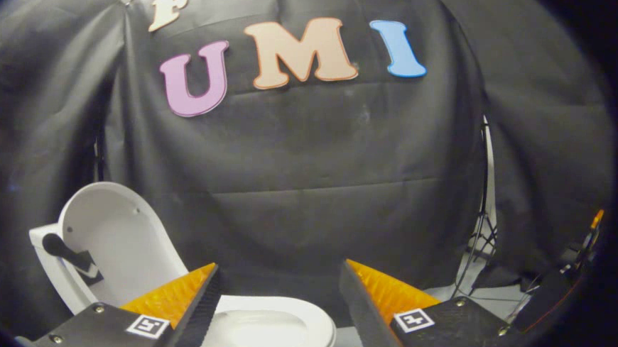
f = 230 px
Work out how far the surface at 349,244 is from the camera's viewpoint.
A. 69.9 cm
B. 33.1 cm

A

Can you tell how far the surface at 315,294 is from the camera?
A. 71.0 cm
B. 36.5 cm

A

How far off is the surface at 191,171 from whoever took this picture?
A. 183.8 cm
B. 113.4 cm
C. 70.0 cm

C

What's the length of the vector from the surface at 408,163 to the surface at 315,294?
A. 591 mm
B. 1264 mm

A

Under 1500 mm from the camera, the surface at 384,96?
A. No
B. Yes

B

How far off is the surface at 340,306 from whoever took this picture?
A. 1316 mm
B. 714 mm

B

